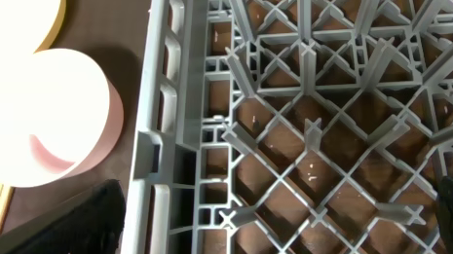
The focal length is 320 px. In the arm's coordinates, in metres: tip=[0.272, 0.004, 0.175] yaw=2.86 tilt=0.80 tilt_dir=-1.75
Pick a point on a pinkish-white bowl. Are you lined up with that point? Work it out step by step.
Pinkish-white bowl: pixel (48, 126)
Spot straight below the gripper: (296, 209)
Offset right in the picture ≈ -0.239 m
Offset up in the picture ≈ 0.073 m
Picture right, in the arm's axes = (cos(yaw), sin(yaw)) = (cos(2.86), sin(2.86)) = (-0.961, 0.278)
Picture up, in the arm's axes = (-sin(yaw), cos(yaw)) = (-0.278, -0.961)
Move = offset right · picture right + offset up · picture up = -0.239 · (-0.961, 0.278) + 0.073 · (-0.278, -0.961) = (0.209, -0.137) m
New position = tip + move = (0.272, 0.004) + (0.209, -0.137) = (0.481, -0.133) m
Distance to move = √(0.209² + (-0.137)²) = 0.250 m
Lined up (within 0.02 m)? 0.250 ≥ 0.02, so no
